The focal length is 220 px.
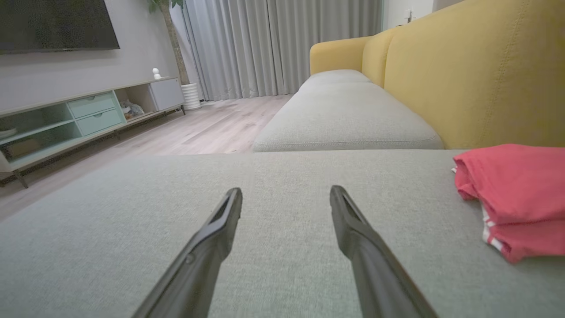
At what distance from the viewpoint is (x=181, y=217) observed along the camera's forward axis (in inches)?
11.28

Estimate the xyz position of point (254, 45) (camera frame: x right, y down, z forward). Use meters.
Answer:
(-0.458, -2.085, 3.426)

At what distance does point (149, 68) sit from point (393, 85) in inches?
116.71

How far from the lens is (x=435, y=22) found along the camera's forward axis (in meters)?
0.712

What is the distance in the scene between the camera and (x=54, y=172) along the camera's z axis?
161.9 centimetres

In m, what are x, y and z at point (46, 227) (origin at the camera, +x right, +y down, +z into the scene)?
(-0.360, 0.077, 0.314)

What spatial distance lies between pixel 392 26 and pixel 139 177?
9.736 feet

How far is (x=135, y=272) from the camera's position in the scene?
22.2 cm

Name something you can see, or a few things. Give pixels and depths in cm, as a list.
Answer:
- dark screen (53, 22): 167.9 cm
- low media cabinet (83, 119): 175.0 cm

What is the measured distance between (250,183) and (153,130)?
2.592 meters

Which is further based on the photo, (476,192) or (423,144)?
(423,144)

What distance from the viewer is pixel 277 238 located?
9.21 inches

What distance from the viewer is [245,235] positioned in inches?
9.59

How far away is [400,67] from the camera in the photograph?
3.452 feet

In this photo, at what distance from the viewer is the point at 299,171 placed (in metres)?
0.357

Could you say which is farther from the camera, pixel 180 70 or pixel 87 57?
pixel 180 70

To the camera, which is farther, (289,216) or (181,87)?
(181,87)

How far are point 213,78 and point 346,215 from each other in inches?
168.63
